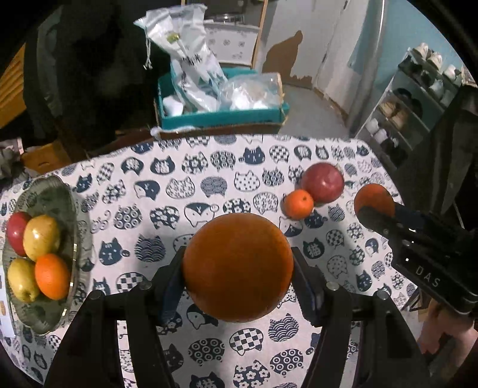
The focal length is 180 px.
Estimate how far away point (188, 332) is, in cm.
16.5
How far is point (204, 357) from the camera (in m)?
0.15
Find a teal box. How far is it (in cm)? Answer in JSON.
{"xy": [221, 116], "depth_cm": 40.9}
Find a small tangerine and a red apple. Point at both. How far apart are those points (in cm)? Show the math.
Small tangerine: at (298, 204), depth ≈ 25.3 cm
Red apple: at (322, 182), depth ≈ 25.7 cm
Gap across the image ≈ 5.4 cm
Depth gap = 25.7 − 25.3 = 0.4 cm
Straight-line distance = √(gap across the image² + depth gap²) = √(5.4² + 0.4²) = 5.4 cm
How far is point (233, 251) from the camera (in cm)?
8.3
